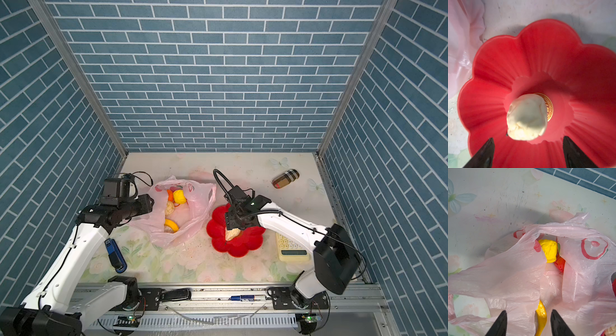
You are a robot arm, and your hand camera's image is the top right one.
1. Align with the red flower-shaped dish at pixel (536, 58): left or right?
Right
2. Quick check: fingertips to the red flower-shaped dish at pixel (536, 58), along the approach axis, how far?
103 mm
